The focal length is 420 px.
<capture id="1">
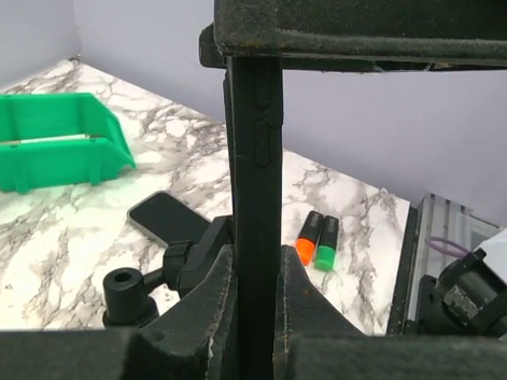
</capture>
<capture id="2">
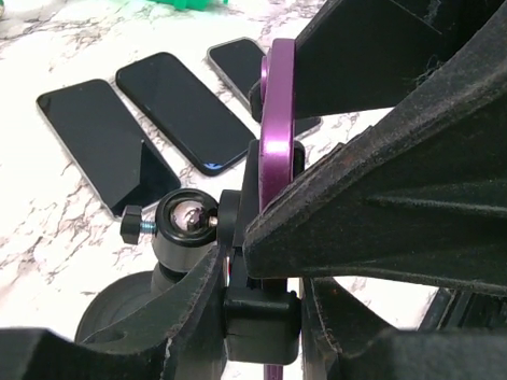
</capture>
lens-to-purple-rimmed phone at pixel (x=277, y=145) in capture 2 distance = 9.9 cm
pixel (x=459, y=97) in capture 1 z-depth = 64.7 cm
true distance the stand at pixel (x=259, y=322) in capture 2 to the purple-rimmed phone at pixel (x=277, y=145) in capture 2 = 5.7 cm
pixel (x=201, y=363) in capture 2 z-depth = 9.0 cm
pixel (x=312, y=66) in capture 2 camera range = 15.6 cm
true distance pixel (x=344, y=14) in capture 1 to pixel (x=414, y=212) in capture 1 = 69.8 cm
